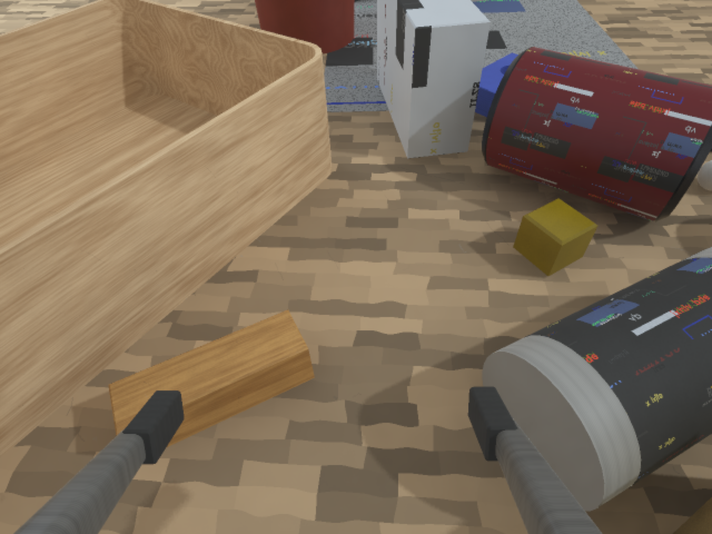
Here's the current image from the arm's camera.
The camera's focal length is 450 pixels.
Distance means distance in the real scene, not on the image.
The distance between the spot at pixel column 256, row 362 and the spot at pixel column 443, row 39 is 21cm.
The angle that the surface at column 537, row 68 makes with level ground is 20 deg.
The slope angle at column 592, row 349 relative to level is 13 deg.
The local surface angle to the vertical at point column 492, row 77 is 90 deg.
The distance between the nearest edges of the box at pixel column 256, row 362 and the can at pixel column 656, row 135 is 16cm.
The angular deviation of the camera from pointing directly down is 42 deg.
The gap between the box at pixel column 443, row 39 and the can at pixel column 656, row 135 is 2cm.
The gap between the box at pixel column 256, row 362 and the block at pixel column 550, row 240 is 13cm.
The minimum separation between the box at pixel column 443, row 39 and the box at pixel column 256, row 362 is 16cm.
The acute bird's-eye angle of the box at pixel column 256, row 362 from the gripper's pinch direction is 27 deg.
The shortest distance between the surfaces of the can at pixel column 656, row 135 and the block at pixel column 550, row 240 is 2cm.
